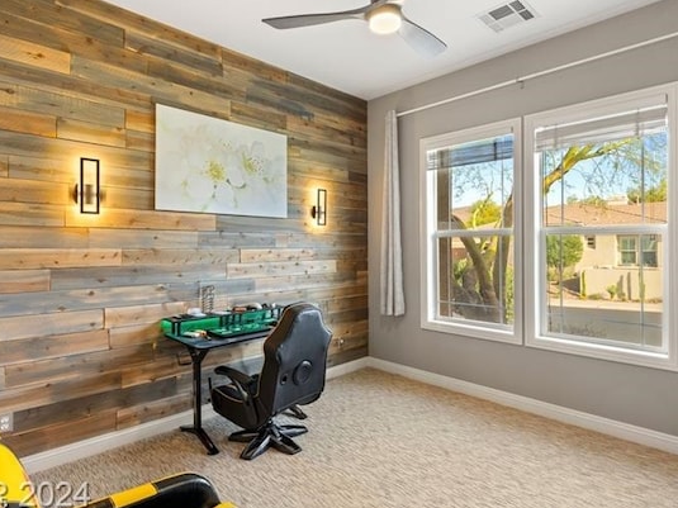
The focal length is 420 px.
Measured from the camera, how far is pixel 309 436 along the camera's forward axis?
314cm

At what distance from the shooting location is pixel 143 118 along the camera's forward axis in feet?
10.3

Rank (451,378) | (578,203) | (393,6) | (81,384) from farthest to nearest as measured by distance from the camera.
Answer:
(451,378)
(578,203)
(81,384)
(393,6)

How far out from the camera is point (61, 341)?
2773mm

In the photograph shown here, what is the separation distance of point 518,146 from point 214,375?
10.7 feet

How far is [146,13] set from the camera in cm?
309

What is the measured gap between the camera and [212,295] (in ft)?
11.6

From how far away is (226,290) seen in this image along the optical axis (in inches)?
144

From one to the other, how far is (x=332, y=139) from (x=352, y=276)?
1.53 metres

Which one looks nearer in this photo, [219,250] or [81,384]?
[81,384]

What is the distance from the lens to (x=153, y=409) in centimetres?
322

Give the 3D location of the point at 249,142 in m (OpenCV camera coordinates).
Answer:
(-0.79, -0.99, 3.75)

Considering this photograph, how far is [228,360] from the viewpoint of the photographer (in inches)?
146

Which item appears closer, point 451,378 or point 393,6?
point 393,6

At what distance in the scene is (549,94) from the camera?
135 inches

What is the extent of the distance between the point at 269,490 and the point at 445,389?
2201mm

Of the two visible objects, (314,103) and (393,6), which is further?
(314,103)

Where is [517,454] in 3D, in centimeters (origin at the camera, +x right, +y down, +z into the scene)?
(120, 134, 286)

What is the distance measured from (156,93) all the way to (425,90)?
2.55m

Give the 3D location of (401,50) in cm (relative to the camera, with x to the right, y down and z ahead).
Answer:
(54, -177, 366)

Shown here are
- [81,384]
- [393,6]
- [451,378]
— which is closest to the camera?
[393,6]

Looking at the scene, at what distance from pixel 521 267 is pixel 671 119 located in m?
1.47

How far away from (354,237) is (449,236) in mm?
1075
